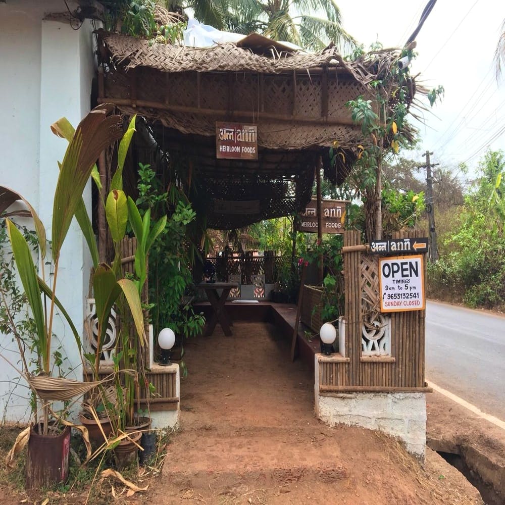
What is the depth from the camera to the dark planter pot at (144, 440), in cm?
285.9
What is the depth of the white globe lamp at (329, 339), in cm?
341.0
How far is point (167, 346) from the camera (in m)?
3.281
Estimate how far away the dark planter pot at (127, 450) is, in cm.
273.0
